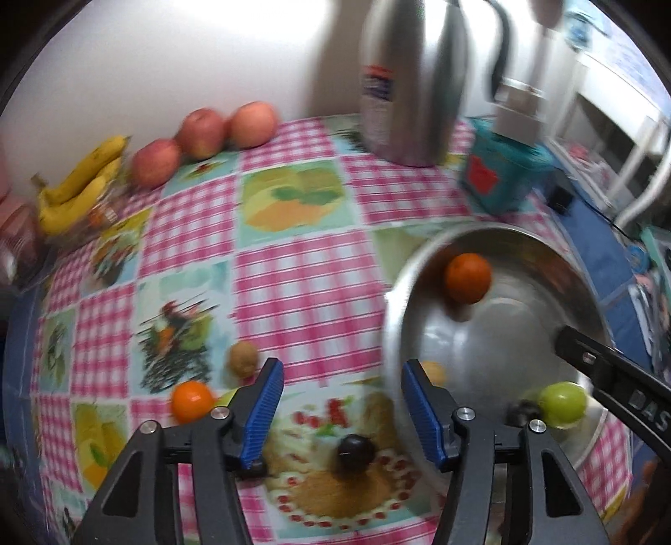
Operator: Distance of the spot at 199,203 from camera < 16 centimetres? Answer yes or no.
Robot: no
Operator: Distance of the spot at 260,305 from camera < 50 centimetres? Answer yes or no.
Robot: yes
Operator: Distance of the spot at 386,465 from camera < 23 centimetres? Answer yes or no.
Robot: yes
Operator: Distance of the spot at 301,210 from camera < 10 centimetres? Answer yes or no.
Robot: no
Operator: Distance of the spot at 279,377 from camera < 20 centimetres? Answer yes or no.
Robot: yes
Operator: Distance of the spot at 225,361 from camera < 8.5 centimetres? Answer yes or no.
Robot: no
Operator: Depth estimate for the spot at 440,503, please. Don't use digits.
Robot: thirteen centimetres
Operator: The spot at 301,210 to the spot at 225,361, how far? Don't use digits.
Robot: sixteen centimetres
